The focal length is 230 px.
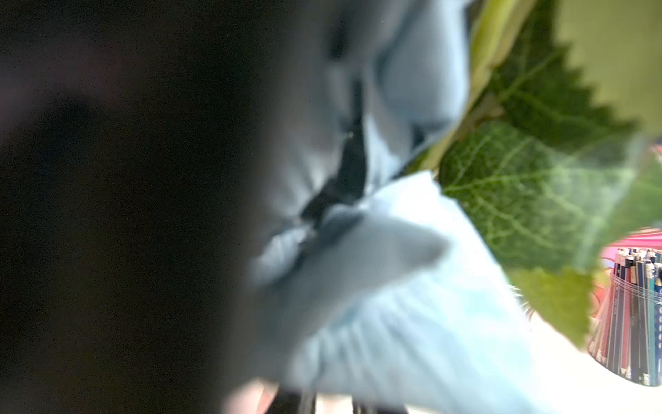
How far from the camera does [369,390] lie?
0.063 m

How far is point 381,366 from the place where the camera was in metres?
0.079

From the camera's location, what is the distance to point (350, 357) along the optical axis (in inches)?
3.08

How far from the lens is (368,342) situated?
0.267ft

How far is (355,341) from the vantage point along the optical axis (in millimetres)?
81

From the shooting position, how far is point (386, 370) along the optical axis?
79 millimetres

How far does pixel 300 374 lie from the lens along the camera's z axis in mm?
75

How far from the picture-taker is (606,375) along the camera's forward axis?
1.221 ft

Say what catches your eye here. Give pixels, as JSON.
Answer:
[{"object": "green leaf", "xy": [518, 200]}]
